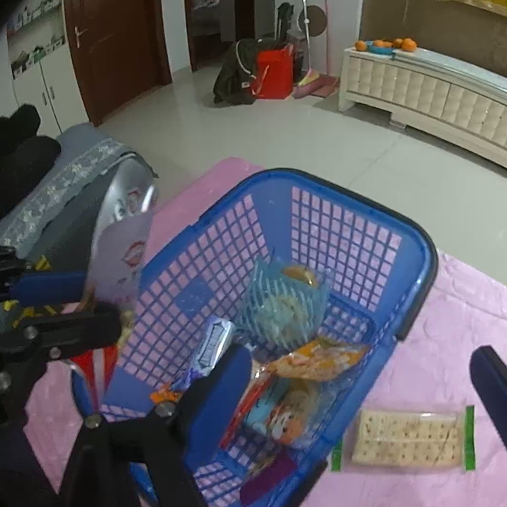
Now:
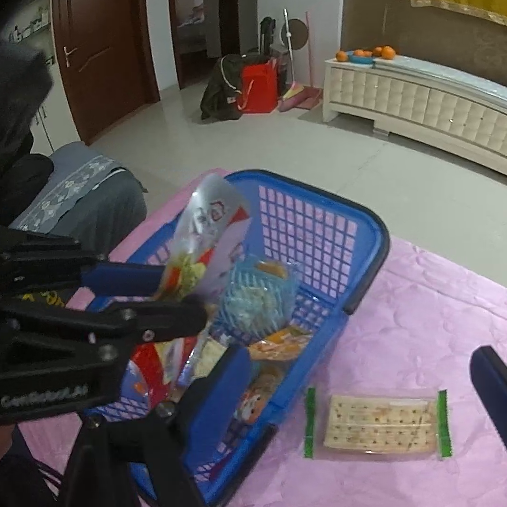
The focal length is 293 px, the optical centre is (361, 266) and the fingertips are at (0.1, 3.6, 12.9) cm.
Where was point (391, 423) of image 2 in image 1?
[420, 438]
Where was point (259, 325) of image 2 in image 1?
[288, 336]
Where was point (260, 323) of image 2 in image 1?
[289, 334]
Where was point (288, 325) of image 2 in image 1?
[316, 336]
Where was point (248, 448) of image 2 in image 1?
[293, 481]
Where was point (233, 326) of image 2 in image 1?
[258, 335]
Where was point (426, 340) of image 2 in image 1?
[454, 353]
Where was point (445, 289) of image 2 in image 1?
[473, 300]
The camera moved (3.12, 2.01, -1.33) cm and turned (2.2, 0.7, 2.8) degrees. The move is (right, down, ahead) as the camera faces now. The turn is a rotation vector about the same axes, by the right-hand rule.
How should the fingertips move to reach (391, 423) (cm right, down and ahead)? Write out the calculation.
Match in image 1: (420, 438)
Lens distortion: too large to triangulate
Depth ~ 23.6 cm
Right of the camera ~ 2.7 cm
Down from the camera ~ 14.2 cm
From the fingertips = (right, down, depth) - fingertips = (2.7, 14.2, 23.6) - (0.1, 3.6, 12.9) = (2.6, 10.6, 10.7) cm
Is that point where the fingertips would close? no
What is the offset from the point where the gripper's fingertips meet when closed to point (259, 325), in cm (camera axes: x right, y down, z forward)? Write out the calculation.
Match in image 1: (288, 336)
Lens distortion: too large to triangulate
Depth ~ 26.7 cm
Right of the camera ~ -9.8 cm
Down from the camera ~ 5.8 cm
From the fingertips = (right, down, depth) - fingertips = (-9.8, 5.8, 26.7) - (0.1, 3.6, 12.9) = (-9.9, 2.2, 13.8) cm
Is that point where the fingertips would close? no
